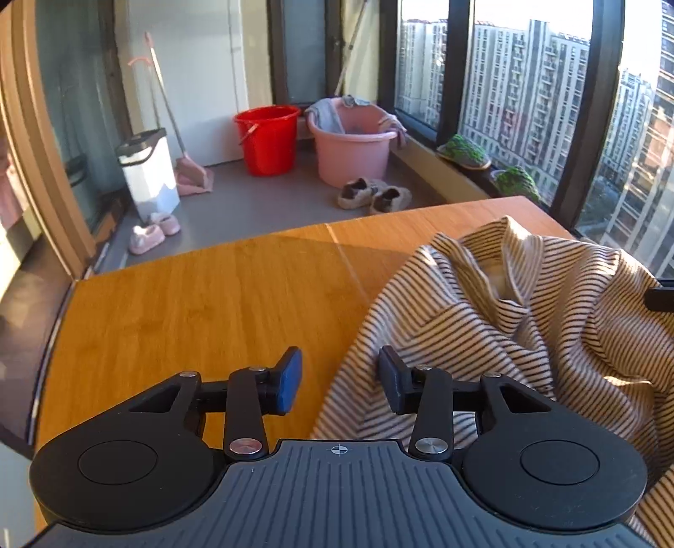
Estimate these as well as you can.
How far into the scene is the point at x=247, y=25, counting from the camera?
a) 1272 mm
b) 817 mm
c) 525 mm
a)
What's the depth of the point at x=151, y=71 in this frame?
a) 2172 mm
b) 1147 mm
c) 4116 mm
b)
In this image, which is closer: the point at x=527, y=273 or the point at x=183, y=181?
a) the point at x=527, y=273
b) the point at x=183, y=181
a)
Can you tell how far the point at x=517, y=390 is from the camera?
a) 49 mm
b) 81 mm
b)
